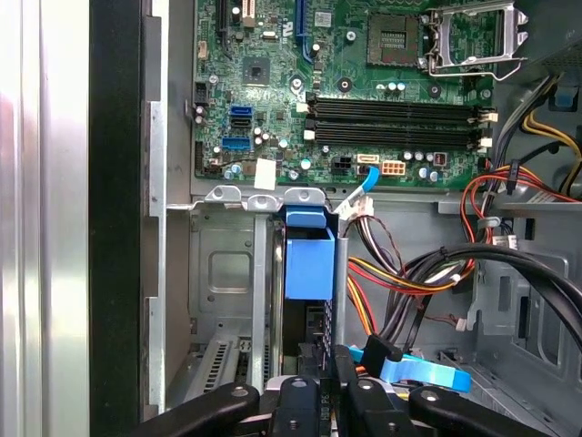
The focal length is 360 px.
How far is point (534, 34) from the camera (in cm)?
26.9
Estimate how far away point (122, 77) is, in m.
0.134
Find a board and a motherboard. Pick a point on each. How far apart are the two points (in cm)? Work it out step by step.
Board: at (229, 61), depth ≈ 29.1 cm
Motherboard: at (316, 86), depth ≈ 29.4 cm
Offset across the image ≈ 7.3 cm
Depth offset = 29.4 − 29.1 = 0.3 cm
Total distance = √(offset across the image² + depth offset²) = √(7.3² + 0.3²) = 7.3 cm
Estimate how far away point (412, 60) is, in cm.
29.9
